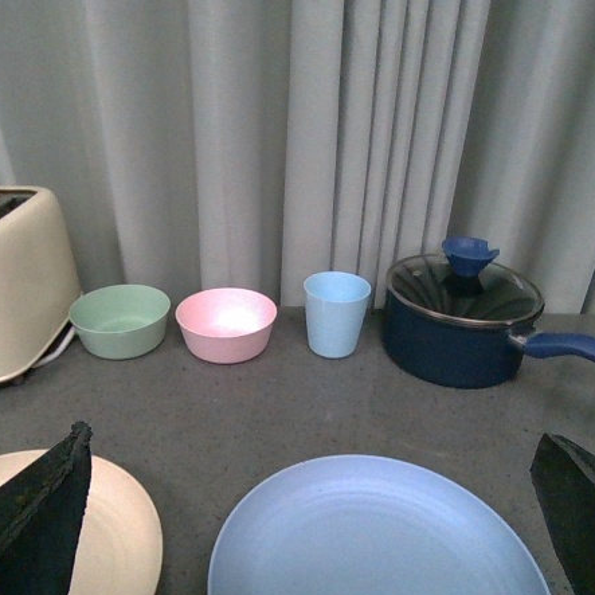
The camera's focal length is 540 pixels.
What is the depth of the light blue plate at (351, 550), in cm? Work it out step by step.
Physical size ≈ 22.0 cm
Edges: (214, 550), (527, 550)
Size in pixels = 527 − 214 = 313 px
Depth = focal length × physical size / size in pixels = 540 × 22.0 / 313 = 38.0 cm
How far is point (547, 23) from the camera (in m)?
0.55
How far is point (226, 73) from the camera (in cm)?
57.1
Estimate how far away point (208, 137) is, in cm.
61.5
